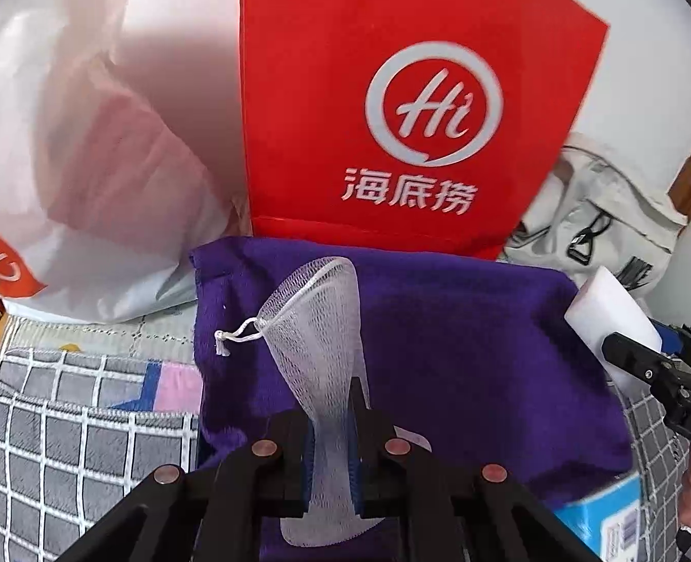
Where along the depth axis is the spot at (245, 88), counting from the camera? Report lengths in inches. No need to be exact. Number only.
6
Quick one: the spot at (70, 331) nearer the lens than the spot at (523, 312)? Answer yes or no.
Yes.
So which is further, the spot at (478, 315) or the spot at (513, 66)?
spot at (478, 315)
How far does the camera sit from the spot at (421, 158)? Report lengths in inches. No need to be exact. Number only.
8
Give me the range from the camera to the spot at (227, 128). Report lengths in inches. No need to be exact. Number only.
10
